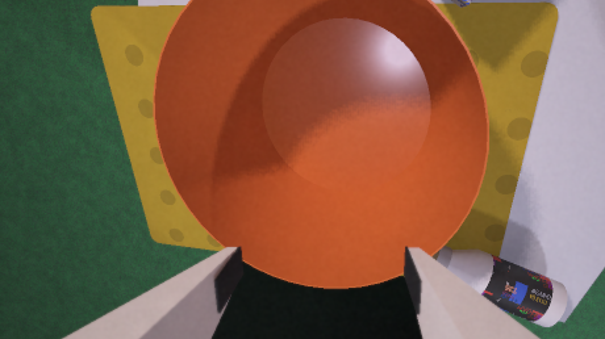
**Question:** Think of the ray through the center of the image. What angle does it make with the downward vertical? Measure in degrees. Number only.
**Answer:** 28

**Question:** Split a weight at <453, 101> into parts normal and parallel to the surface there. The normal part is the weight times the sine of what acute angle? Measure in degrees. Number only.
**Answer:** 20

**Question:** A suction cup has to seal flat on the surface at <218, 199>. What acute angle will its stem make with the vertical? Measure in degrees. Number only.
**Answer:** 82

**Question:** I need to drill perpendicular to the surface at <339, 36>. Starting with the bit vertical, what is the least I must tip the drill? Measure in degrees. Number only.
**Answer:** 0

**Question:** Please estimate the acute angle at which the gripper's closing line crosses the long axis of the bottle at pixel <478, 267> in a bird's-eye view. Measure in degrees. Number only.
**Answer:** 19

